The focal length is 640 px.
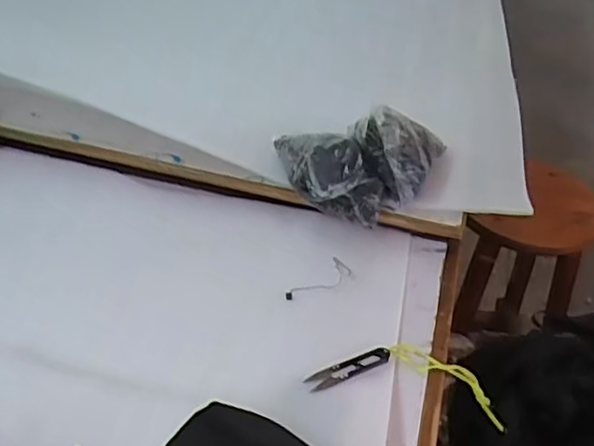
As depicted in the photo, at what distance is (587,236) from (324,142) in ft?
2.080

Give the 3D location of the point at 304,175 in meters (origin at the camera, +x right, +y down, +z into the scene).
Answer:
(0.010, -0.059, 0.807)

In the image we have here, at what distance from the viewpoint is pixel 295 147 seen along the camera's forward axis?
84.4cm

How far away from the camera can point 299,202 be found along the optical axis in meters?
0.840

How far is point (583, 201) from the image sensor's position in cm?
122.7

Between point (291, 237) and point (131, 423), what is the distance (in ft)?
0.992

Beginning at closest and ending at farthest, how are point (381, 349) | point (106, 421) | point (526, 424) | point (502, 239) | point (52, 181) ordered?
point (106, 421) < point (381, 349) < point (526, 424) < point (52, 181) < point (502, 239)

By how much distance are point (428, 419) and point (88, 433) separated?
338 millimetres

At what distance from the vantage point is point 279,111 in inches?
59.43

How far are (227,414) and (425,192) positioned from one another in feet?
1.377

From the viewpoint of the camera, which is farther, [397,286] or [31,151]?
[31,151]

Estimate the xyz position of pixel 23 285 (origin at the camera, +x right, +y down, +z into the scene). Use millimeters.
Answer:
(-313, 72, 734)

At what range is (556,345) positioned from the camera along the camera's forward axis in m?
0.927

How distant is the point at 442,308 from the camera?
0.775 metres

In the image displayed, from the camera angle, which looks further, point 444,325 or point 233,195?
point 233,195

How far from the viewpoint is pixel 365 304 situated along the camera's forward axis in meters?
0.785

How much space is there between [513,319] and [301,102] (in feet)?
2.515

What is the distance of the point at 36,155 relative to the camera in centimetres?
91.2

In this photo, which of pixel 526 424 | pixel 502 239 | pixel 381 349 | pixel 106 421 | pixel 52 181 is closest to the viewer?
pixel 106 421

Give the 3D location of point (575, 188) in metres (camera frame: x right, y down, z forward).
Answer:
(0.541, -0.068, 1.250)

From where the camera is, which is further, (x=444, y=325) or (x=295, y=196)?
(x=295, y=196)

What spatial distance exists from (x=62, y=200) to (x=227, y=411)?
40.0cm

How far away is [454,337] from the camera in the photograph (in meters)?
0.945
